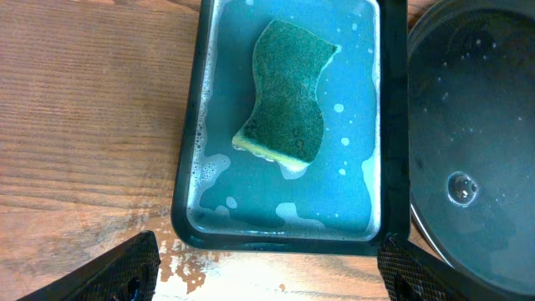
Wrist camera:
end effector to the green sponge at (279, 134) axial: 12.7 cm
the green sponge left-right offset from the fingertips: Right 0.8 cm
